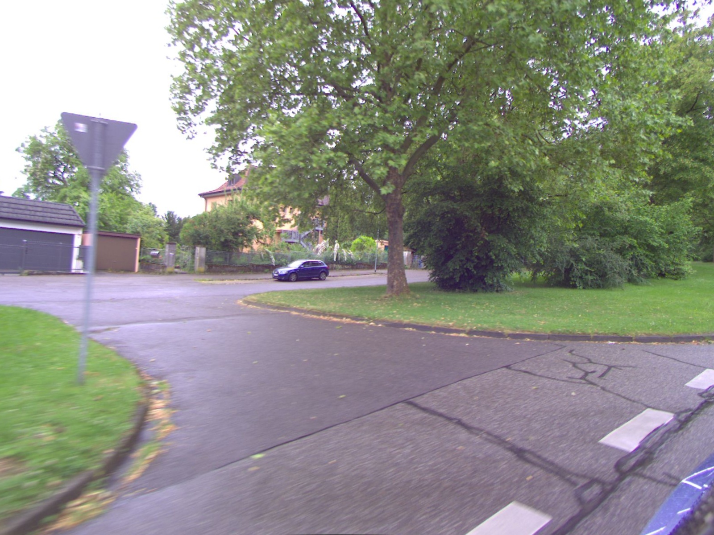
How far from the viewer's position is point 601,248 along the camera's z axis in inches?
961

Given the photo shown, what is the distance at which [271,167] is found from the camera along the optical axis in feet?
43.8

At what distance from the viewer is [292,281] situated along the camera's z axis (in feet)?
96.4

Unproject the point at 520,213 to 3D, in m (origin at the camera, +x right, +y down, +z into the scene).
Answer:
(6.21, -1.97, 17.05)

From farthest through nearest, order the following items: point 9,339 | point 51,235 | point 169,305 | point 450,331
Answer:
point 51,235, point 169,305, point 450,331, point 9,339

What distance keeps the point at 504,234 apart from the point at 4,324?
53.7 ft

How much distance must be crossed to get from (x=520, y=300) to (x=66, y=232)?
92.1 ft

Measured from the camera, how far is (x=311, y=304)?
14.0 meters

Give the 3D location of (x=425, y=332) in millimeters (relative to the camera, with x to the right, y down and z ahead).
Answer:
(1457, 1349, 9615)

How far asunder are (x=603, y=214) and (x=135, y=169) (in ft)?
168

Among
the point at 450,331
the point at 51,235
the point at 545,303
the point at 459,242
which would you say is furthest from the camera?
the point at 51,235

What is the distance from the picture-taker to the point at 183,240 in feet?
107

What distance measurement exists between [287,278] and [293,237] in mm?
17424

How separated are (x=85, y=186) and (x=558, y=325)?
49.6 meters

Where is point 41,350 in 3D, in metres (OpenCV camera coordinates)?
(-4.83, 1.23, 6.62)

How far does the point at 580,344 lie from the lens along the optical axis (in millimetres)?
8293

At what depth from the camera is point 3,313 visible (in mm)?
10440

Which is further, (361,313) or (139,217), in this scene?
(139,217)

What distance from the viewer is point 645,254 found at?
23.8 meters

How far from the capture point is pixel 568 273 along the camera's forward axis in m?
23.8

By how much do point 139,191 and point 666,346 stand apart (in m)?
56.5

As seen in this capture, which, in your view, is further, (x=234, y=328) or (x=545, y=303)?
(x=545, y=303)

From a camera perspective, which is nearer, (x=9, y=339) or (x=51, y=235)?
(x=9, y=339)
